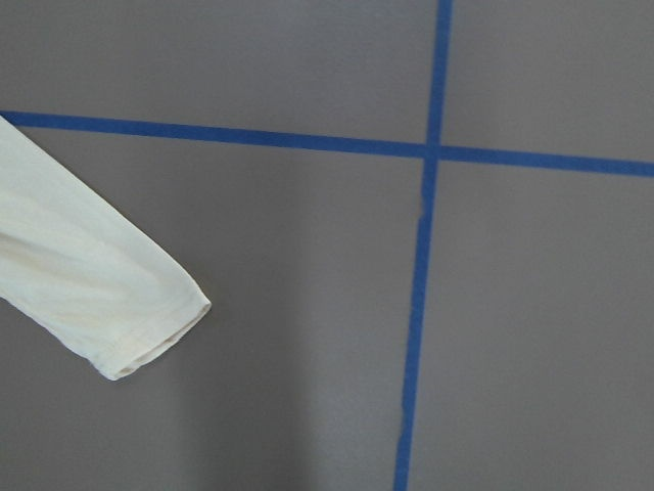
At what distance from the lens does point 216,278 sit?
1.107ft

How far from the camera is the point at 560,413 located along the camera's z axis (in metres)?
0.335

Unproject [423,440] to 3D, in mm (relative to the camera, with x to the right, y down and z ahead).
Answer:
(68, 141, 339)

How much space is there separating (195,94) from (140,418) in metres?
0.237

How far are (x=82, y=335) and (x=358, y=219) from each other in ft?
0.694

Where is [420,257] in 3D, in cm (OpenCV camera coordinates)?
(6.5, 0.9, 33.2)

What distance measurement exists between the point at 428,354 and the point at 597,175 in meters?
0.170

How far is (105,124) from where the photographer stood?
1.093 ft

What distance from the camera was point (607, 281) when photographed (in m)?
0.329

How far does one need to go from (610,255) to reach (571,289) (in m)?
0.036

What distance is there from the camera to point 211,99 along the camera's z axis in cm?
33.0

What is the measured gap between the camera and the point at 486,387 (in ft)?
1.101

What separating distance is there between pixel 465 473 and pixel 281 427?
5.37 inches

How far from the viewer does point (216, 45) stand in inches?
12.89

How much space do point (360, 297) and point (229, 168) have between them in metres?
0.129

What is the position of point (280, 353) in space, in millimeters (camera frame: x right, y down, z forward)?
(-34, 78, 339)

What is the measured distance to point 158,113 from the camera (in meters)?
0.331

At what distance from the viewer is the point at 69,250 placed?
1.110ft
